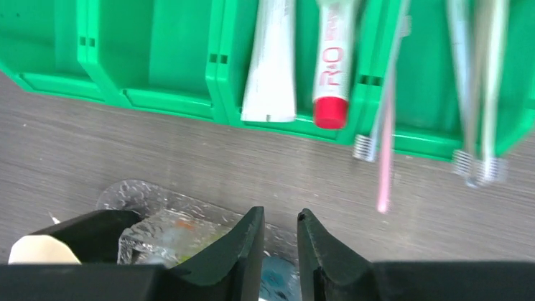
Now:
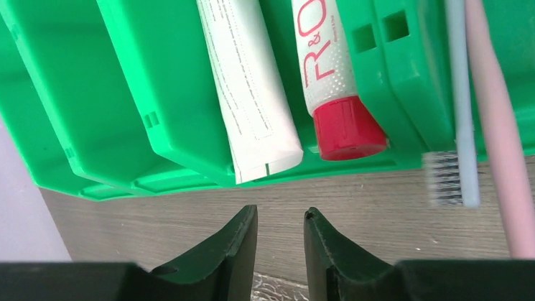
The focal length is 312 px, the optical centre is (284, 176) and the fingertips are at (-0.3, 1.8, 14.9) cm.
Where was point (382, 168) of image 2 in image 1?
[327, 139]
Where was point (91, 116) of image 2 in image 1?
[118, 22]
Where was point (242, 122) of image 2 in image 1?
[262, 86]
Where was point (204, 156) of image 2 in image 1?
[234, 96]
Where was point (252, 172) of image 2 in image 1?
[256, 117]
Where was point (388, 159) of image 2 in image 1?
[333, 136]
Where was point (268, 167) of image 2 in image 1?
[269, 117]
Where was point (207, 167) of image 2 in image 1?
[231, 103]
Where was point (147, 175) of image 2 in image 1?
[143, 90]
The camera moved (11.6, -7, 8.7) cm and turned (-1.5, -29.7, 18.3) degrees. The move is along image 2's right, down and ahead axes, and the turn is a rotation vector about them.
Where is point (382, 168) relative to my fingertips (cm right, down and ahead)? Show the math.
In image 1: (327, 139)
Lens distortion: small
With the camera's turn undone = (327, 139) rotated by (1.5, 29.7, -18.3) degrees = (500, 76)
Disparity in x = 500 - 382 = 118 px
Pixels from centre = 500 - 284 = 216 px
Depth = (focal length · move right - pixels from centre · move ahead) / disparity = (312 · 11.6 - 216 · 8.7) / 118 = (3619.2 - 1879.2) / 118 = 1740 / 118 = 14.7 cm
Right of the camera = (x - centre x) · depth / focal length = (382 - 284) · 14.7 / 312 = 4.6 cm
Down from the camera = (y - centre y) · depth / focal length = (168 - 176) · 14.7 / 312 = -0.4 cm
Offset = (right, down, depth) - fingertips = (4.6, -0.4, 14.7) - (-0.3, 1.8, 14.9) = (4.9, -2.2, -0.2) cm
Is that point where the fingertips would close? maybe
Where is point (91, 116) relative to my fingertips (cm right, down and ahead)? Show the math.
In image 1: (118, 22)
Lens distortion: small
With the camera's turn undone = (118, 22) rotated by (1.5, 29.7, -18.3) degrees = (256, 63)
Disparity in x = 256 - 91 = 165 px
Pixels from centre = 256 - 284 = -28 px
Depth = (focal length · move right - pixels from centre · move ahead) / disparity = (312 · 11.6 - (-28) · 8.7) / 165 = (3619.2 - (-243.6)) / 165 = 3862.8 / 165 = 23.4 cm
Right of the camera ≈ -14.7 cm
Down from the camera ≈ -4.6 cm
Offset = (right, down, depth) - fingertips = (-14.7, -4.6, 23.4) - (-0.3, 1.8, 14.9) = (-14.4, -6.4, 8.5) cm
Is that point where the fingertips would close? no
